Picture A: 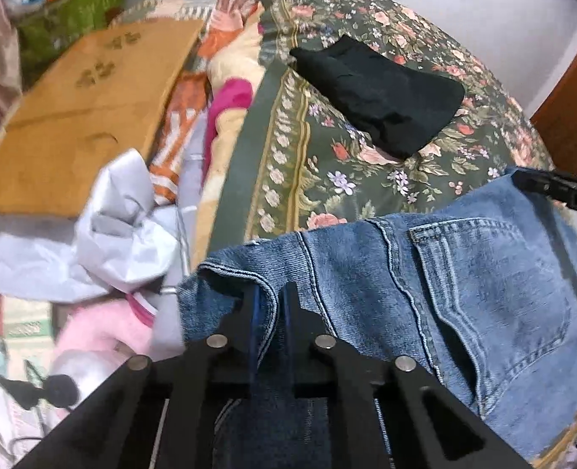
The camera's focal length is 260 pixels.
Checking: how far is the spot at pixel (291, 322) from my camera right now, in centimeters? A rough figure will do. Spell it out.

nine centimetres

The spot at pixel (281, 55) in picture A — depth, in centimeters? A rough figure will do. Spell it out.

thirty-four centimetres

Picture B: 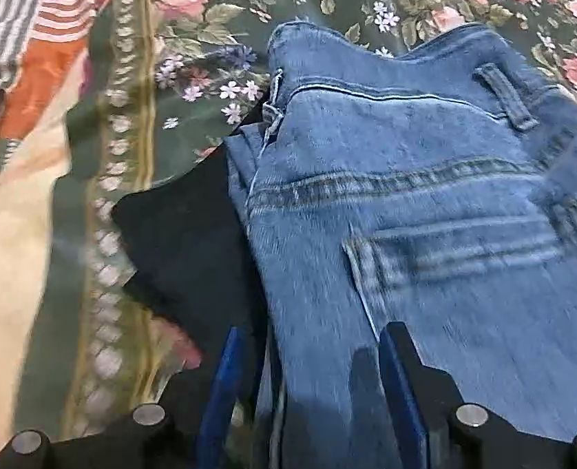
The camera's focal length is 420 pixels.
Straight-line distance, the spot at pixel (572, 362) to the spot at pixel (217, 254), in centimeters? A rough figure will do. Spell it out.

fifteen centimetres

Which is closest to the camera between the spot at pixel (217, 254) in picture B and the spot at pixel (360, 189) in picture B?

the spot at pixel (360, 189) in picture B

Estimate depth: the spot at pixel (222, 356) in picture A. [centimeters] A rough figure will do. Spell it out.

seven centimetres

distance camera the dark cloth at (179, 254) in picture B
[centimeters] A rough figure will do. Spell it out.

eighteen centimetres

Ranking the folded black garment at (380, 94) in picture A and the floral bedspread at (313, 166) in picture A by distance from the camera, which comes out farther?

the folded black garment

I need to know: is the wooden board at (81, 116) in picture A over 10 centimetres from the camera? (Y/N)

Y

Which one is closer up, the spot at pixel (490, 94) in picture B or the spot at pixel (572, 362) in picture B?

the spot at pixel (572, 362) in picture B

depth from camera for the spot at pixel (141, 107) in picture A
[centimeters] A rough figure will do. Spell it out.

twenty-seven centimetres

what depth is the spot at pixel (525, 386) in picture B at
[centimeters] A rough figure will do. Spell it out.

twelve centimetres

